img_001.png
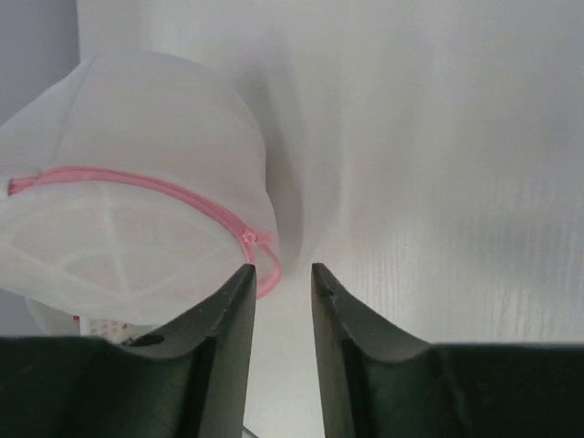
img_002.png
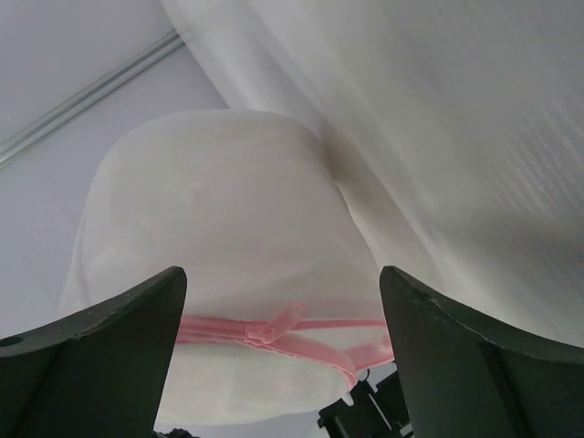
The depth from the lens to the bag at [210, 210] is 17 cm.
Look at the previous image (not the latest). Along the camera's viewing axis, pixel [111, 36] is 55 cm out.
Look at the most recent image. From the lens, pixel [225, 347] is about 15 cm away.
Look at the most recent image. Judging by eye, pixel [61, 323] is 8 cm from the camera.
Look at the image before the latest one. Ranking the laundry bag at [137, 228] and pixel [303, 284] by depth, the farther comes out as pixel [303, 284].
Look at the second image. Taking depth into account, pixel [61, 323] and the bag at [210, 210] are 9 cm apart.
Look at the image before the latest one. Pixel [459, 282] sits 21 cm from the camera.
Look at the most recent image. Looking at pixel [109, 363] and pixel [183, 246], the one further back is pixel [183, 246].
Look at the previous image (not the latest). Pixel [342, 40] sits 26 cm from the camera.
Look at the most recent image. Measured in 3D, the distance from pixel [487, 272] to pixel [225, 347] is 11 cm.
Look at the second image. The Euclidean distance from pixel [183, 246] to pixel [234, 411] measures 8 cm.
